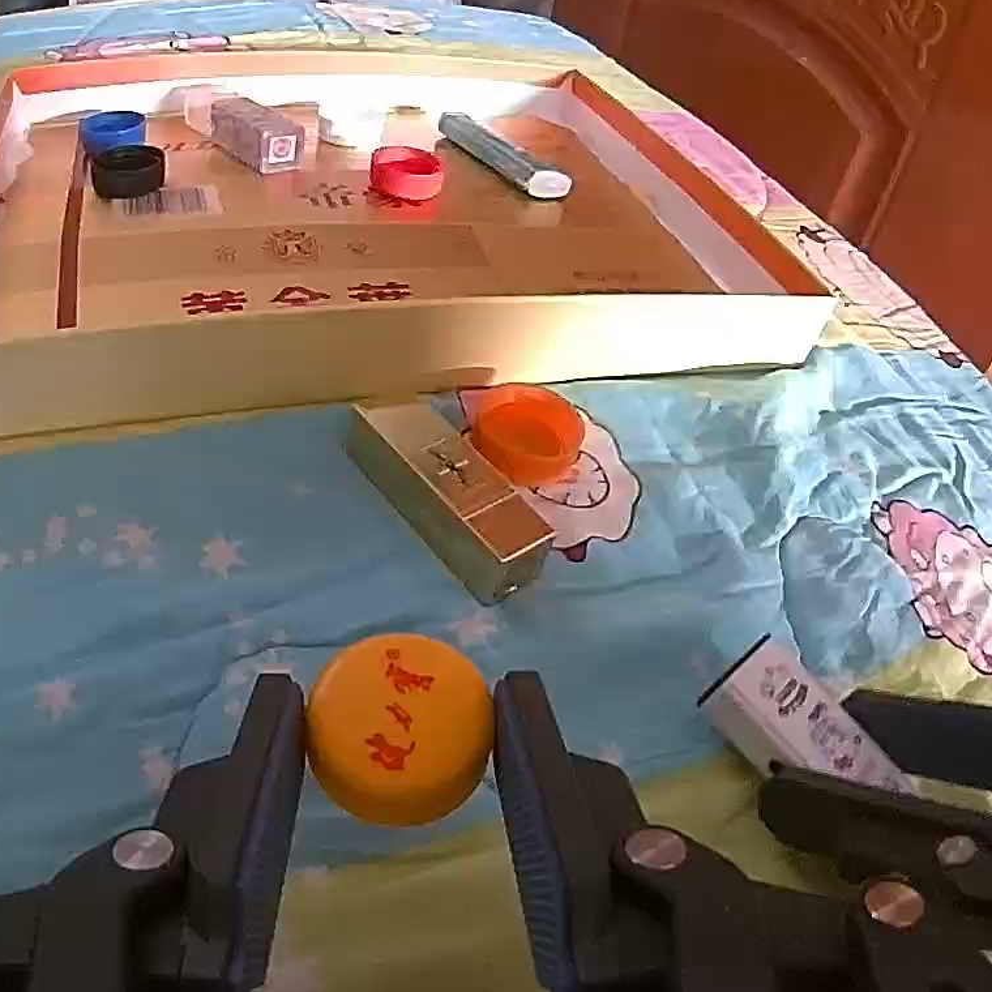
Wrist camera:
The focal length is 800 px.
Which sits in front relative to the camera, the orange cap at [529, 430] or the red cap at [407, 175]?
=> orange cap
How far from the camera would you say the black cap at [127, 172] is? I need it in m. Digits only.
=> 0.273
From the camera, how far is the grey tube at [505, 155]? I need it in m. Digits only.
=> 0.333
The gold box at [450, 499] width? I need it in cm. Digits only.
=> 2.4
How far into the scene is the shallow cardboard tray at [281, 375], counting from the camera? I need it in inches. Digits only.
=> 8.4
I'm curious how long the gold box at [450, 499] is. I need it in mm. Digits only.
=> 59
